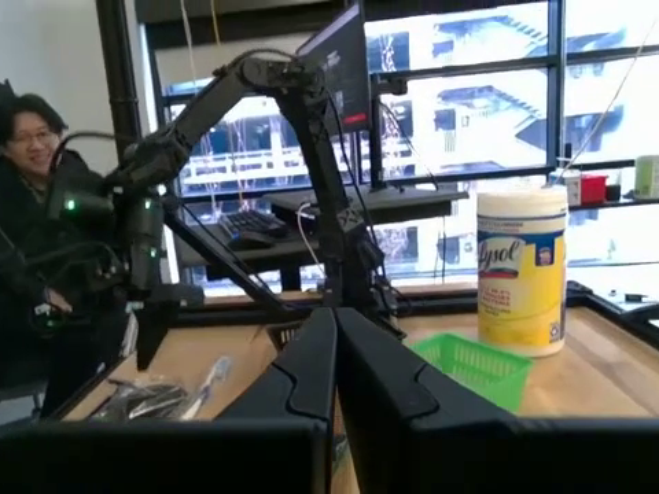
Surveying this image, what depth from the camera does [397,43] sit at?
347.4 centimetres

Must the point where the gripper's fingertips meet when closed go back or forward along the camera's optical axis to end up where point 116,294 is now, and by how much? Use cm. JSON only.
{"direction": "forward", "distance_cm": 38.7}

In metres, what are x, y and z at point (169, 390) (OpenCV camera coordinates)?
(-0.193, 0.173, 0.523)

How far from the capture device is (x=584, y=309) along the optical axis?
723 mm

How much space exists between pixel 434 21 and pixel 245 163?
179.9cm

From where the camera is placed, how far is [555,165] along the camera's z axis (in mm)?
3537

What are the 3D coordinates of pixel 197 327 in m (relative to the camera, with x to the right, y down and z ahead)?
(-0.230, 0.139, 0.758)

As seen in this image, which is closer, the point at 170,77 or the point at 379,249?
the point at 379,249

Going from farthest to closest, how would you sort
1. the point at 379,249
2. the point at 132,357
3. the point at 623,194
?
the point at 623,194, the point at 379,249, the point at 132,357

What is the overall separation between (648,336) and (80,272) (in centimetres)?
70.0

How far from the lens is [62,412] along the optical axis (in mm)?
506

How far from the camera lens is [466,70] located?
3.472 meters

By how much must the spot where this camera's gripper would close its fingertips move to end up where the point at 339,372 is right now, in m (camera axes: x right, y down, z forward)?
(0.000, 0.006, -0.020)

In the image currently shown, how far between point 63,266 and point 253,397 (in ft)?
1.664

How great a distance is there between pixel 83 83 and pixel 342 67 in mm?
2465

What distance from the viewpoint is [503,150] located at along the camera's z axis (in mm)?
3544

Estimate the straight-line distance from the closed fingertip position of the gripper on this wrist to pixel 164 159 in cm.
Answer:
47.8

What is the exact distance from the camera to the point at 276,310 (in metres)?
0.762

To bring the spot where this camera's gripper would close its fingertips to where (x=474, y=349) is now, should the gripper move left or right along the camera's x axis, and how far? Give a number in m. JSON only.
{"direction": "right", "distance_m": 0.156}

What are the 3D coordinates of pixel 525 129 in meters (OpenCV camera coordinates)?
(1.482, -0.896, 3.512)

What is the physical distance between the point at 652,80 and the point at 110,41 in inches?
154.23

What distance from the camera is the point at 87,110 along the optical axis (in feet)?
9.652

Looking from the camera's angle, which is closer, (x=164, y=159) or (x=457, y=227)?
(x=164, y=159)

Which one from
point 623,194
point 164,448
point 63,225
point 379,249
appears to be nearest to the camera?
point 164,448

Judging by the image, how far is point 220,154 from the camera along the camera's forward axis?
3503 millimetres

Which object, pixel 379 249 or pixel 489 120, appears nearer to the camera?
pixel 379 249

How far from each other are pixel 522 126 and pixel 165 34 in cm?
282.6
